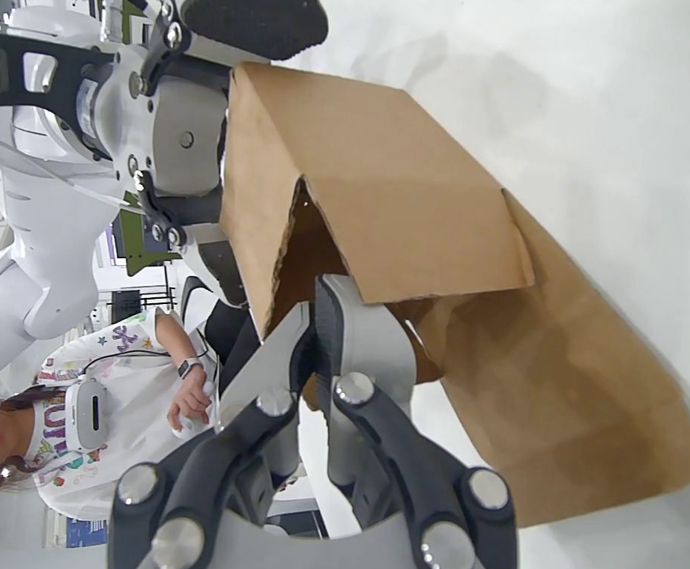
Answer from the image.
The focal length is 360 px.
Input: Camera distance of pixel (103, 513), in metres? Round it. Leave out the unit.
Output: 0.71
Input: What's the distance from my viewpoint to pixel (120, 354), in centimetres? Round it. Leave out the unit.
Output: 83
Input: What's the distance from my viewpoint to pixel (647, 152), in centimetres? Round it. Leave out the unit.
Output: 9
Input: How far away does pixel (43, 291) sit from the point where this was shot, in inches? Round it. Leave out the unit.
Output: 16
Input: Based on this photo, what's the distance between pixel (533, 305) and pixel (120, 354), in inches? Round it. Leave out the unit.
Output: 37
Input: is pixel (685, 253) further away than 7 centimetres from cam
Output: yes
